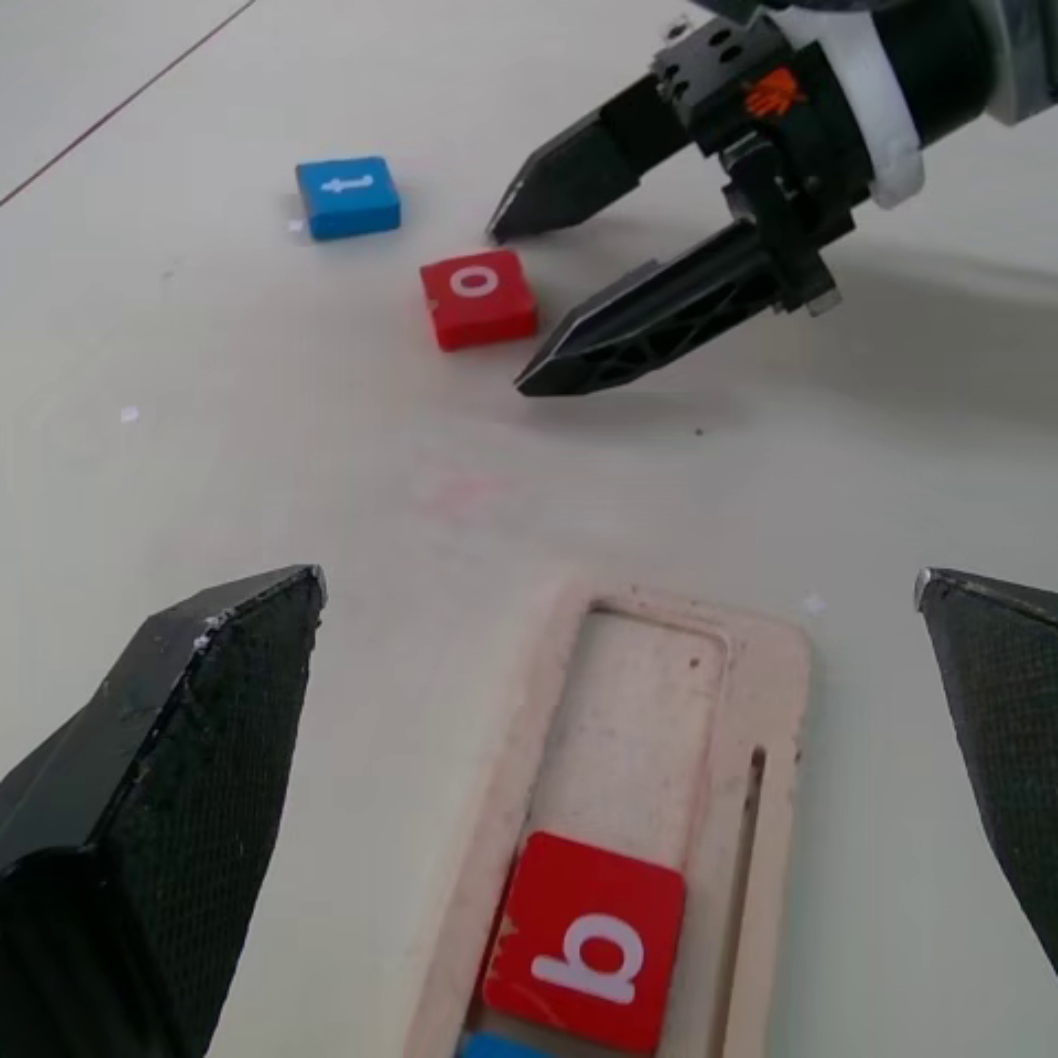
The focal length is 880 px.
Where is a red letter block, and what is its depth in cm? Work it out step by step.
Pixel: (591, 924)
Edge pixels: (503, 917), (670, 967)
Apparent size = sqrt((670 - 503)^2 + (967 - 917)^2) = 174 px
Physical size ≈ 3.0 cm
Distance from the camera = focal length * physical size / apparent size = 880 * 3.0 / 174 = 15.2 cm
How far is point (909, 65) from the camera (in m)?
0.203
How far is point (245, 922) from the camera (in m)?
0.078
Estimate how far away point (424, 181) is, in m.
0.298
